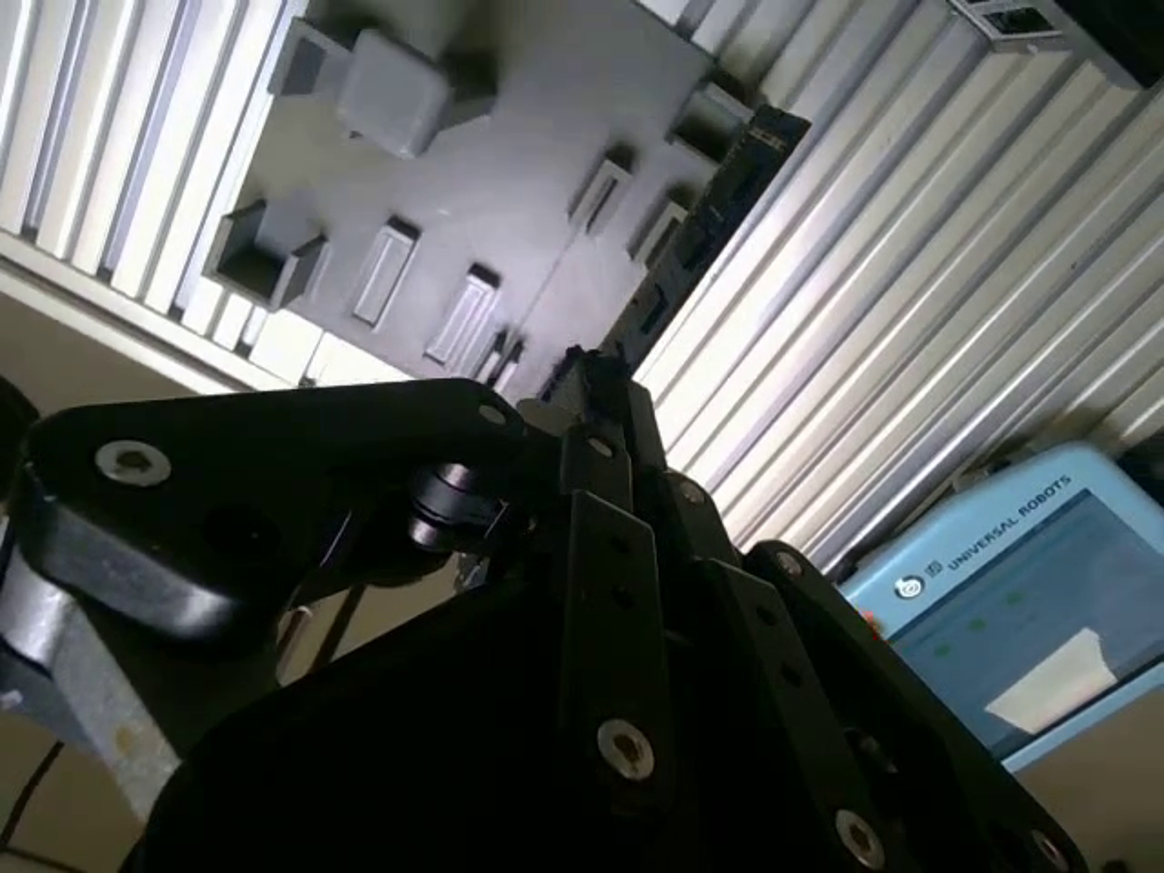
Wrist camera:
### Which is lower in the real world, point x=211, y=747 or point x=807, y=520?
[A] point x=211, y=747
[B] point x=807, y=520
B

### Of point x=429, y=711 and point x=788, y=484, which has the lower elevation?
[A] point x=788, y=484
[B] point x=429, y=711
A

